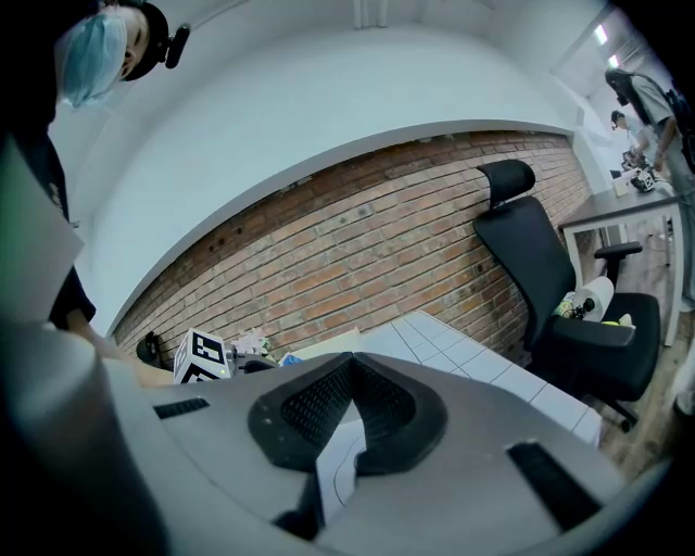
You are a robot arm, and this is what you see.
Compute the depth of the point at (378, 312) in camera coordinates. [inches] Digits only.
25.3

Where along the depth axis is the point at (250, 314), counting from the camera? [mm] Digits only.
670

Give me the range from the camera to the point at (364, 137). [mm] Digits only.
502

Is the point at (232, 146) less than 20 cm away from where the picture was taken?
Nope.

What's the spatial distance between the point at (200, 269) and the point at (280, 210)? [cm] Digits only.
54.7

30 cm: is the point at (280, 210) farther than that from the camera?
Yep.

